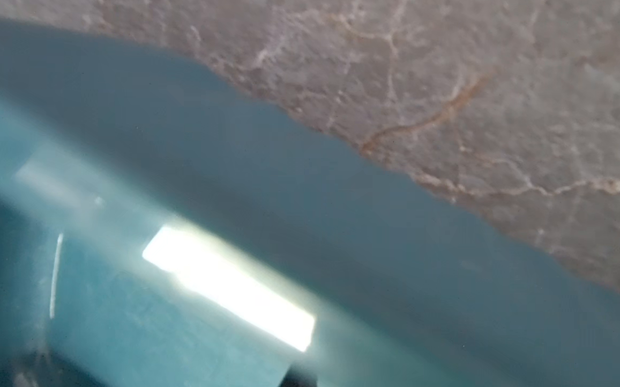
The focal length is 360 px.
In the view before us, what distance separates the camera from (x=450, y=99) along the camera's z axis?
0.08 m

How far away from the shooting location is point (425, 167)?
82 mm

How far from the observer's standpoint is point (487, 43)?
70mm

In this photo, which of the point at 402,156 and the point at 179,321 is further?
the point at 179,321

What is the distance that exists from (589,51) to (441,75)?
0.095ft

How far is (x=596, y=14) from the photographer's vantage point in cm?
6.3

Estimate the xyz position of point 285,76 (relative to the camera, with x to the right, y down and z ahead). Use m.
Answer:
(-0.005, -0.026, 0.086)

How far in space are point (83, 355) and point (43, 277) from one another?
0.090 feet

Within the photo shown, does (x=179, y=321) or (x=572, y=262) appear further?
(x=179, y=321)

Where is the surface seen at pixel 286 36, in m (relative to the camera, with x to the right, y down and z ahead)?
(-0.005, -0.034, 0.083)

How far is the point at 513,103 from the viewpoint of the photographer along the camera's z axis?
7.2 centimetres

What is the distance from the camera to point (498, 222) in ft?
0.26

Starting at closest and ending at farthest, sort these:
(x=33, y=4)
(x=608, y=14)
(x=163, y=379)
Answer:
(x=608, y=14) → (x=33, y=4) → (x=163, y=379)

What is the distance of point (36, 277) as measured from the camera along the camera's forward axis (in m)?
0.12

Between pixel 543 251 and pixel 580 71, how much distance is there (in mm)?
38

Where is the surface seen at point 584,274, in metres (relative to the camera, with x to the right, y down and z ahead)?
(0.065, 0.018, 0.078)

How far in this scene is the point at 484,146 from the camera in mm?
77

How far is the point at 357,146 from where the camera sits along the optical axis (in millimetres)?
86

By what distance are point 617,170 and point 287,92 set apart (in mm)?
75

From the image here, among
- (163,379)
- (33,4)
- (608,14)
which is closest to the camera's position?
(608,14)

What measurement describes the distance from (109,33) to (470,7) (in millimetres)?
87

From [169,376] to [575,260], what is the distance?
0.12 meters
